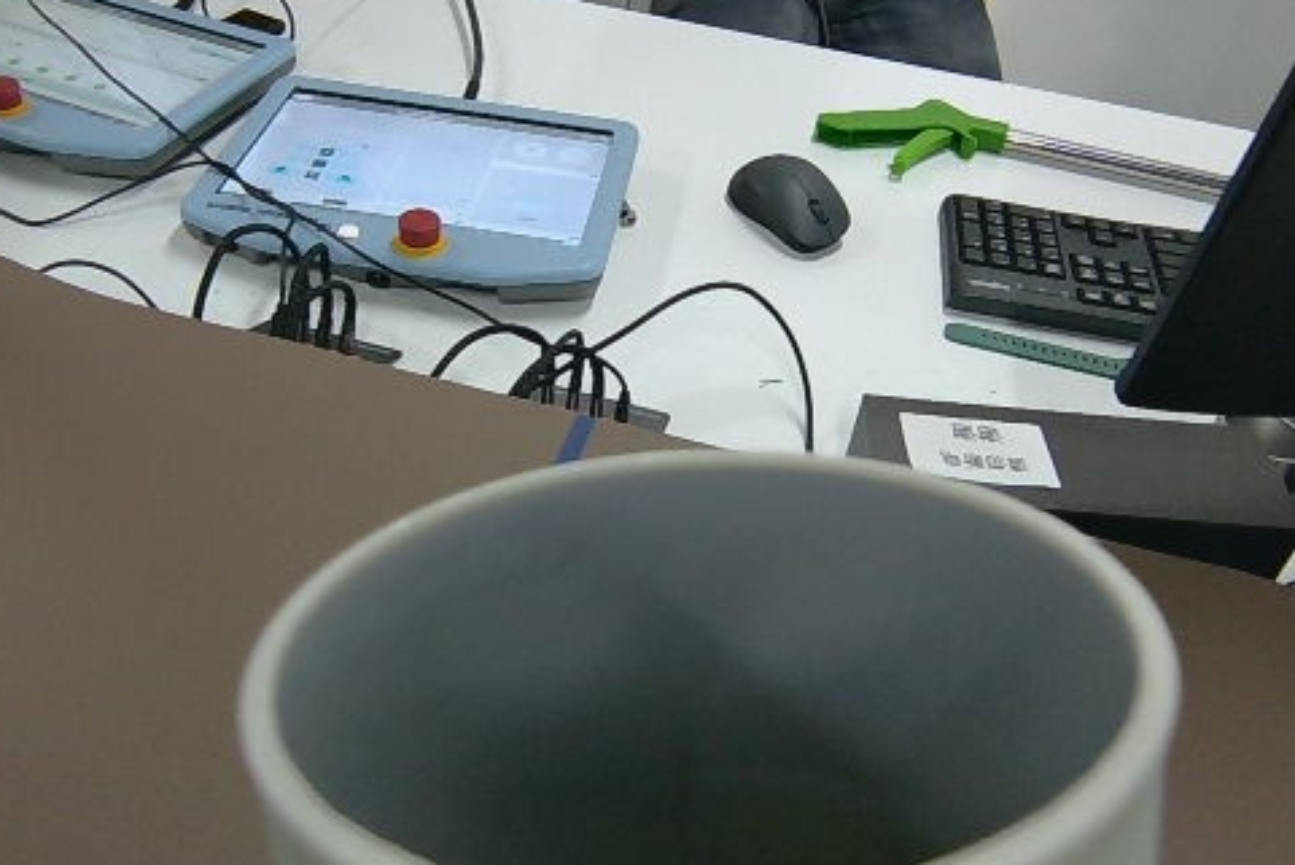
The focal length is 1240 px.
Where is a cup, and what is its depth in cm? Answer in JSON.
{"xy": [677, 723], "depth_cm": 16.7}
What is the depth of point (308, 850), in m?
0.103
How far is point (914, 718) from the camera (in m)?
0.155
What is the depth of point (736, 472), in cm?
15.6
